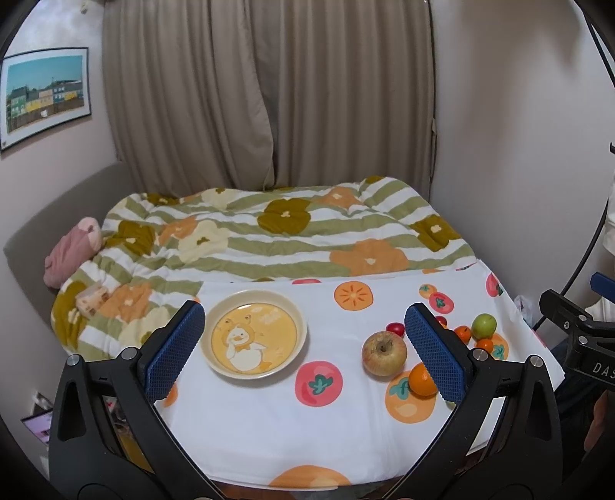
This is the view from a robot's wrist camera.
Input: From the viewpoint of this shot, is the yellow-red apple seen at (383, 353) under 9 inches away? Write 1 for yes and 0 for no.
Output: 0
Input: the point at (265, 66) or the cream plate seen at (215, 365) nearer to camera
Output: cream plate seen at (215, 365)
Input: Estimate the camera's range to the point at (368, 182). Give it in inches. A rough figure will do.
Output: 51
Input: Camera-to-point at (204, 399) range? Give it in inches. A rough figure will do.
Output: 11
Input: Estimate the distance from the camera to the point at (413, 144). Give it in inches. A rough figure will do.
Output: 53
Input: Taking depth into account, what's the distance between the point at (356, 353) and the striped flower quilt seen at (269, 239)? Give it in inches. A rough figure will do.
Output: 28
Input: Camera-to-striped flower quilt seen at (269, 239) range? Give it in inches. A rough figure will do.
Output: 39
Input: In this picture, how far from the camera is the point at (356, 353)? Give it in inches. A rough figure will do.
Output: 14
